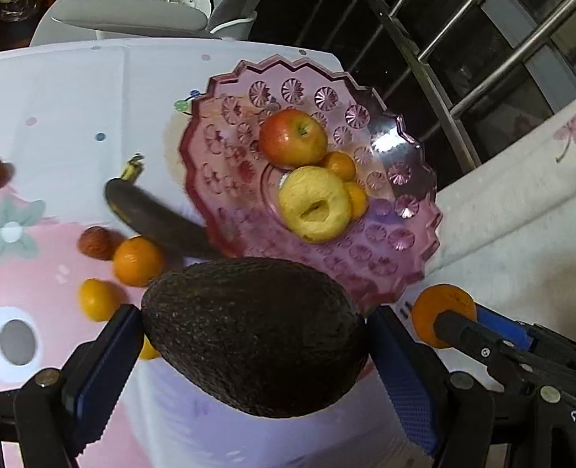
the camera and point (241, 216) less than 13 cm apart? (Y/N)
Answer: N
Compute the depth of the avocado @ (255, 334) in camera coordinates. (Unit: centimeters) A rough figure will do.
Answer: Around 9 cm
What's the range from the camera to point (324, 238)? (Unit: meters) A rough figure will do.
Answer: Around 0.32 m
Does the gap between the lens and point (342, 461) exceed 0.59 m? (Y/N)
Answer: N
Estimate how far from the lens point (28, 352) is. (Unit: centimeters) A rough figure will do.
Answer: Around 22 cm
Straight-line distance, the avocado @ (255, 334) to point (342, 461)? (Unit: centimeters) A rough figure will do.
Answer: Around 29 cm
